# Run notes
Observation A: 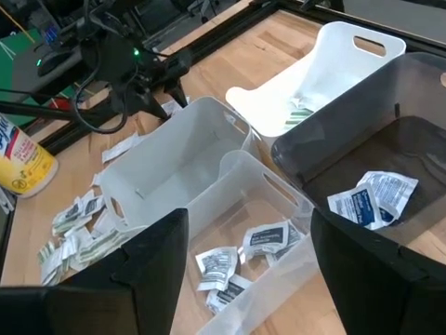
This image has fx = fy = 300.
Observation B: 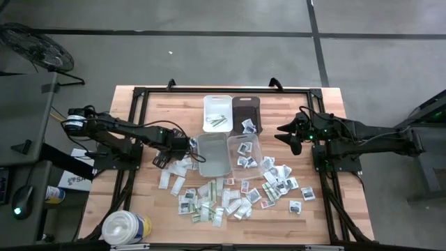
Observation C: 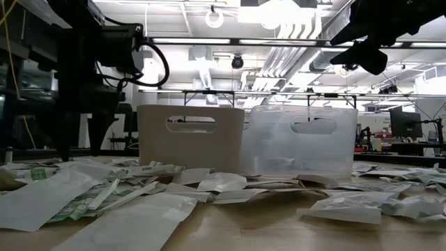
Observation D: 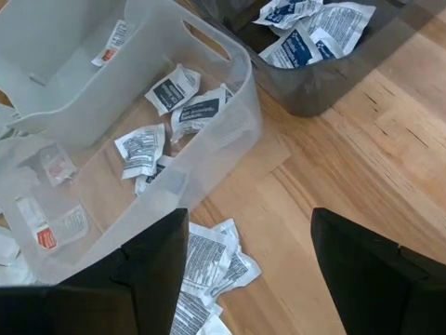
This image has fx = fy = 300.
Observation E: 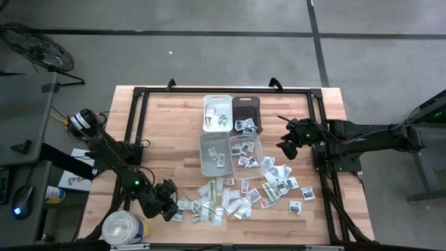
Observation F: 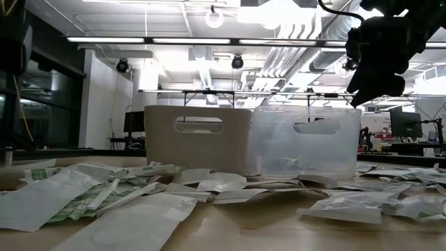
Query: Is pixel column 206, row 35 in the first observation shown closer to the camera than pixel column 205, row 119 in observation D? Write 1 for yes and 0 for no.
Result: 0
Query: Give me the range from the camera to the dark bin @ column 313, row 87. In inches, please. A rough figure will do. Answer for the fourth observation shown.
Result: 8 inches
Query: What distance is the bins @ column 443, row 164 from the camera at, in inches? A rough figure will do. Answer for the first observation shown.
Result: 12 inches
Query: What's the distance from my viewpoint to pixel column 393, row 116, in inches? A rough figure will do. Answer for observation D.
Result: 9 inches
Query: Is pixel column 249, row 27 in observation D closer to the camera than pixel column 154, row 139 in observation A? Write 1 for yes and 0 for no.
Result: 1
